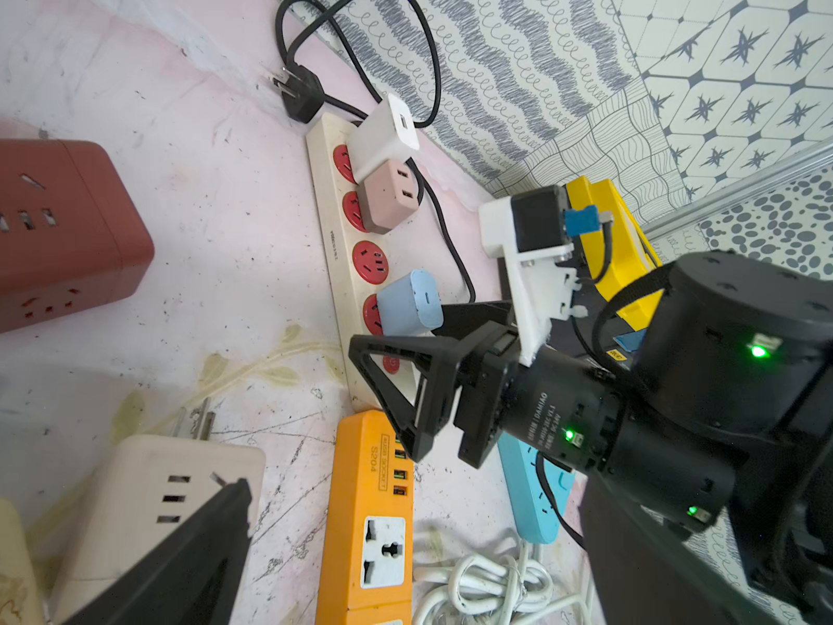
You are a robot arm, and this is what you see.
Q: For the fingertips to meet the orange power strip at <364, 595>, what sideways, vertical and forward/back shift is required, in centimetres? Leave out the unit. Use signs: + is right and down and forward.
A: -3.1, +14.1, +4.6
Q: Is moving up or moving down in the wrist cam view what aims the gripper at the white adapter at <385, 139>?
A: up
Q: Lining up with the plug at <388, 198> — what's the left/right and up/down move for the gripper, in centimetres? Leave out the unit. Count right and down as positive.
A: -2.3, -3.3
Q: what is distance of the white adapter at <385, 139> to the camera
Give it in centimetres. Leave out the unit.
A: 28.0
Q: Looking at this frame, should the TCP go left to align with the white adapter at <385, 139>?
A: yes
Q: Advance the TCP 40 cm along its approach direction: would it remain short of the plug at <388, 198>?
A: no
